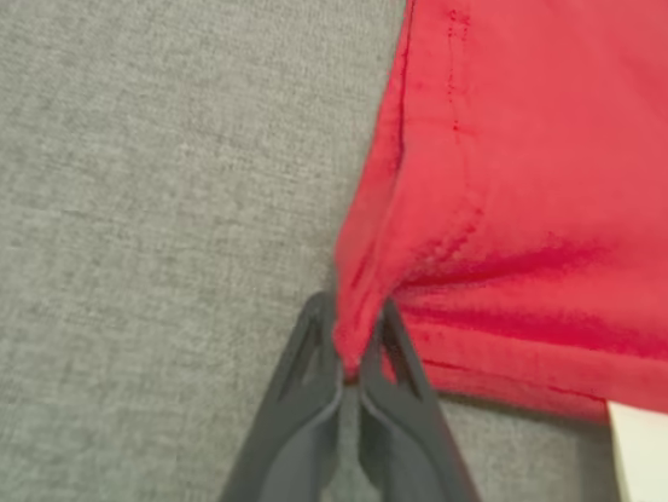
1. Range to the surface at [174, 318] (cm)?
The depth is 10 cm.
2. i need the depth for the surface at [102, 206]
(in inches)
It's roughly 4 in from the lens.
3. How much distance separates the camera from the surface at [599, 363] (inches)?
Close to 5 in.
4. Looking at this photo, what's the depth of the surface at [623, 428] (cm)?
Approximately 11 cm.
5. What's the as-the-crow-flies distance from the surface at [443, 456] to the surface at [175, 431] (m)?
Just about 0.04 m.
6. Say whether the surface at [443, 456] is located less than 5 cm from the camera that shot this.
No
